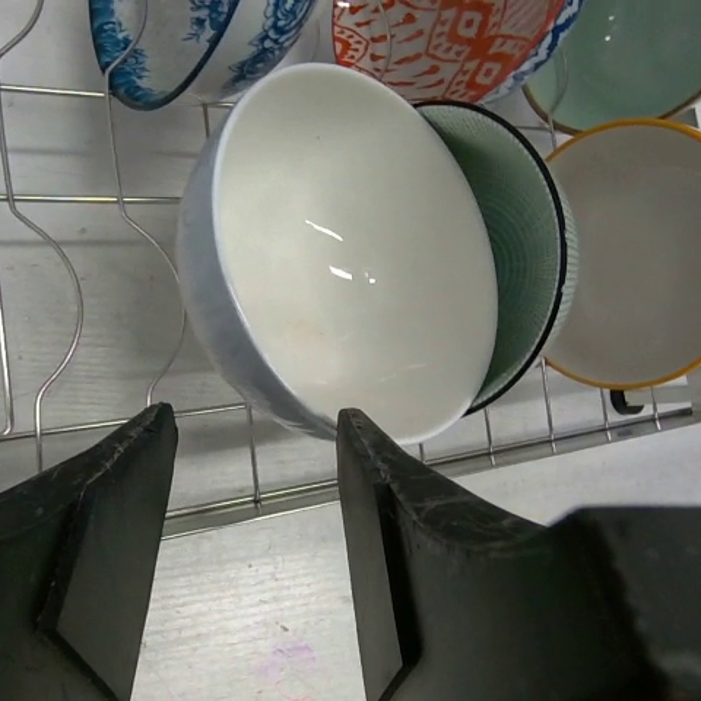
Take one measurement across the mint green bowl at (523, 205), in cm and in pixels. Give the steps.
True size ≈ 8.2 cm
Edges: (486, 109), (529, 369)
Size in the image = √((529 - 486)² + (369 - 109)²) = 264 px
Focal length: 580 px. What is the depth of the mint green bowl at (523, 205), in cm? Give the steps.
Distance = focal length · true size / size in the image = 580 · 8.2 / 264 = 18.0 cm
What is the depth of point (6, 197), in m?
0.242
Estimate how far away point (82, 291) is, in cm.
24.9
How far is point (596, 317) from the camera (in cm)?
24.4
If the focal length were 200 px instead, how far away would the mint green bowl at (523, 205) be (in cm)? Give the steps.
Distance = focal length · true size / size in the image = 200 · 8.2 / 264 = 6.2 cm
